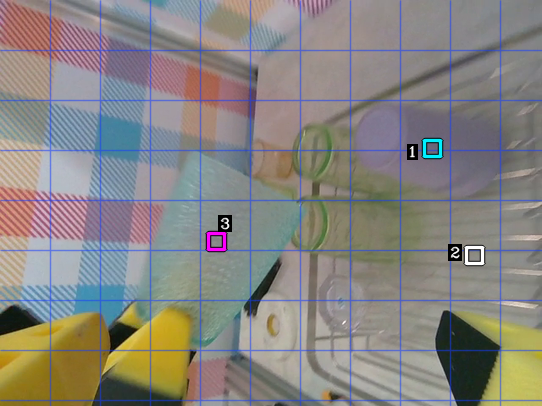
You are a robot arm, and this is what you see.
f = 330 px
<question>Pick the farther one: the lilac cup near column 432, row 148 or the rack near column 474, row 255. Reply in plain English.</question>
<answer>It would be the rack.</answer>
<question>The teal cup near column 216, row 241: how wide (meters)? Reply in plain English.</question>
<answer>Close to 0.065 meters.</answer>
